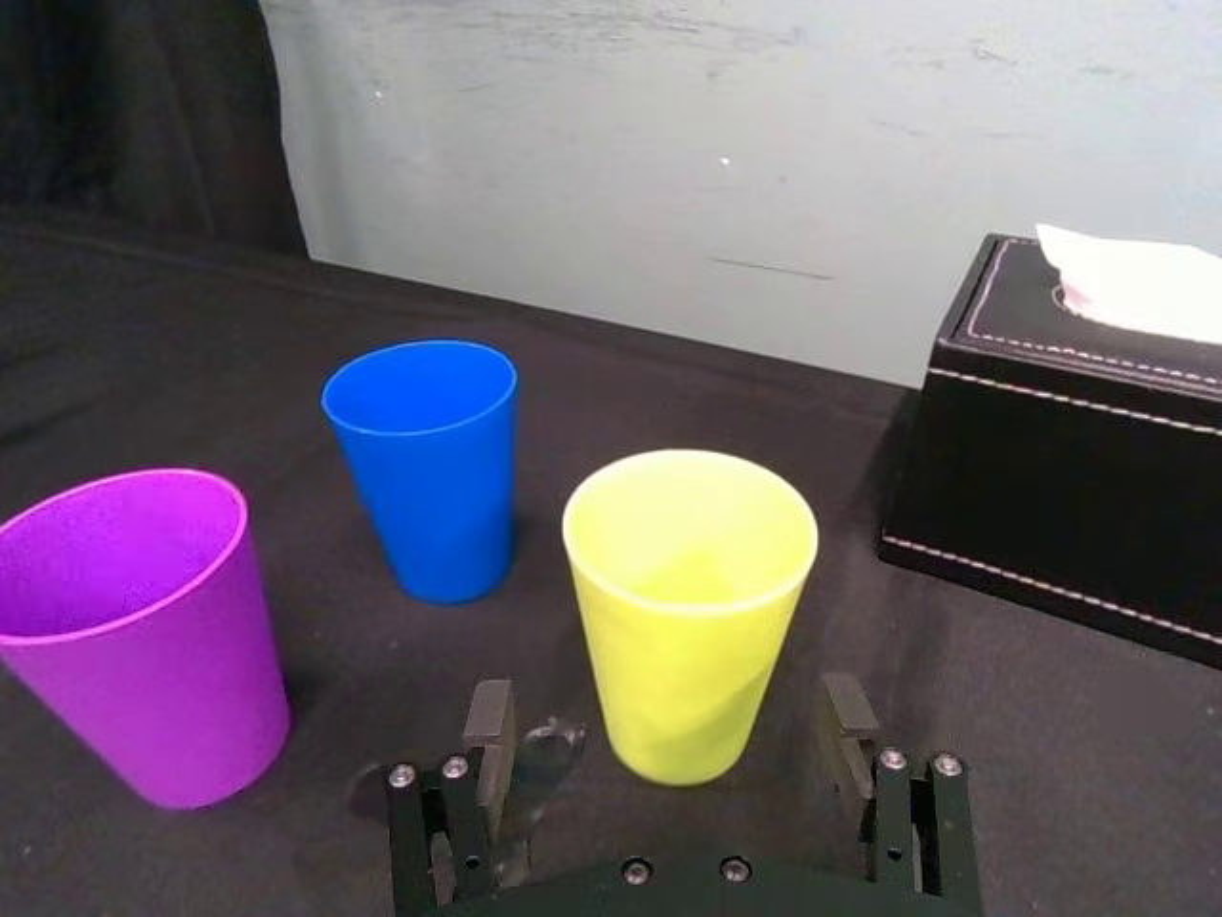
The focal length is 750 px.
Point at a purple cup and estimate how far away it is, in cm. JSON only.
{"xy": [144, 633], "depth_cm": 16.5}
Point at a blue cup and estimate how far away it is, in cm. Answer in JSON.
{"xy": [430, 465], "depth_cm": 23.2}
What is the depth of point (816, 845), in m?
0.20
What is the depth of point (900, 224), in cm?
61.1
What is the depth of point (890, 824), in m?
0.14
